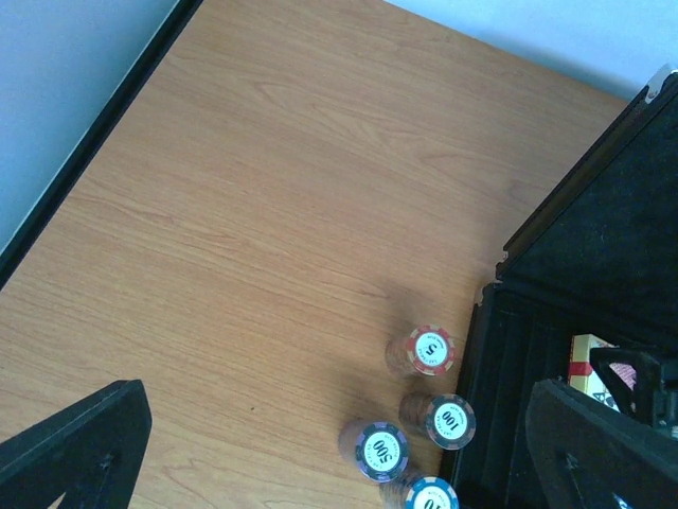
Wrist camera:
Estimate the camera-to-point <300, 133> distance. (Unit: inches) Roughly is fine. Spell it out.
Eighteen inches
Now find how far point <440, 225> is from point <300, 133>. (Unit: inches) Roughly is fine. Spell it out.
Seven inches
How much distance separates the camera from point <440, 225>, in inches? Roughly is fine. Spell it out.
Seventeen inches
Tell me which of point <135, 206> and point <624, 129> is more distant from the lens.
Point <135, 206>
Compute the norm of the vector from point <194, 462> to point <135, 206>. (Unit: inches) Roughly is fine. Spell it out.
Nine inches
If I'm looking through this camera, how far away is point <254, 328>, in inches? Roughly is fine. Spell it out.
Fifteen inches
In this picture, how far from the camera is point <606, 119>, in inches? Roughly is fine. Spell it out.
Twenty-one inches
